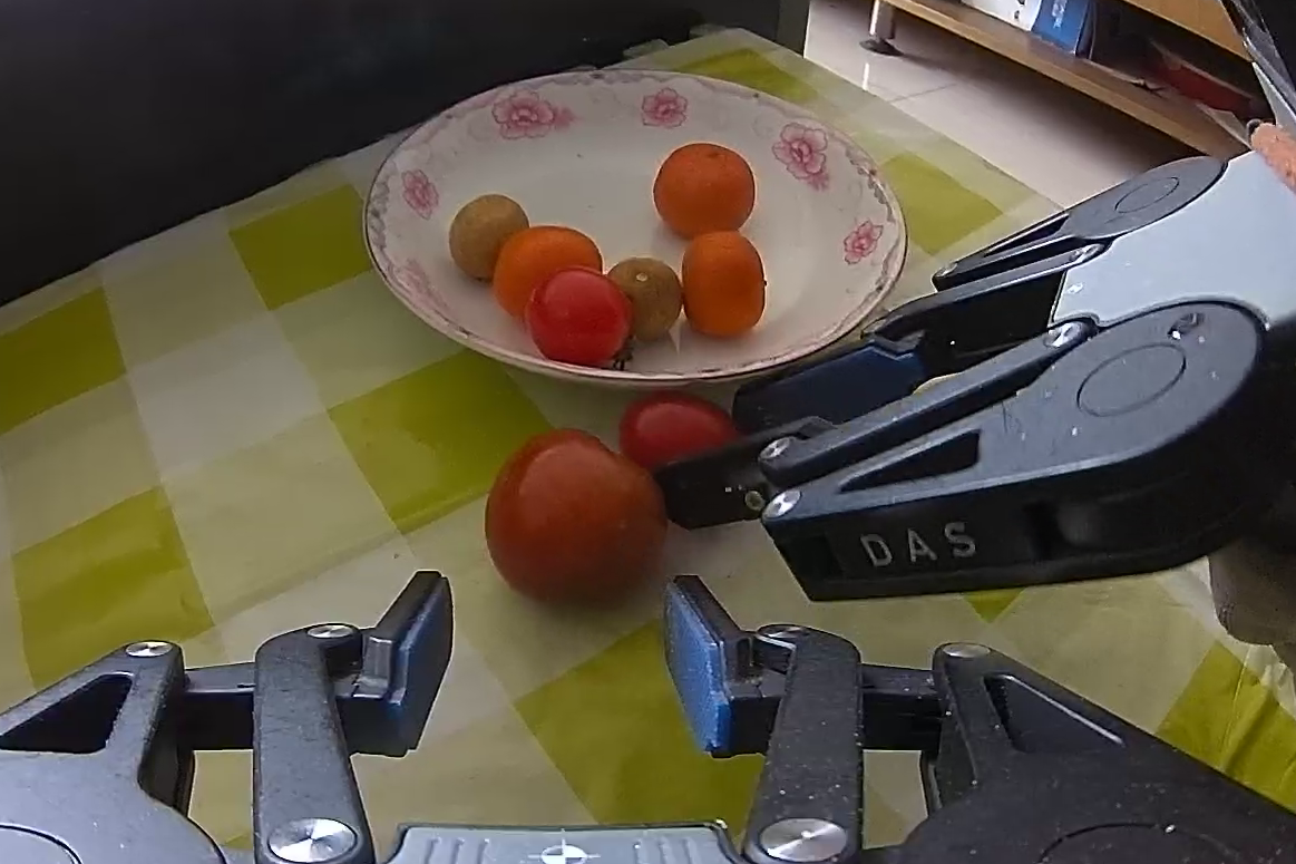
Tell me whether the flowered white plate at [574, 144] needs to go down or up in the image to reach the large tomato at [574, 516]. Down.
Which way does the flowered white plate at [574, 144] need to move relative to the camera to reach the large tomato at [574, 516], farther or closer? Closer.
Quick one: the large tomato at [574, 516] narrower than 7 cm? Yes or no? Yes.
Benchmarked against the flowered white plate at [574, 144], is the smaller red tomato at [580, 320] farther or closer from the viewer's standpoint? Closer.
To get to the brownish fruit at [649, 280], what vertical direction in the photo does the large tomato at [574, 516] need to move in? Up.
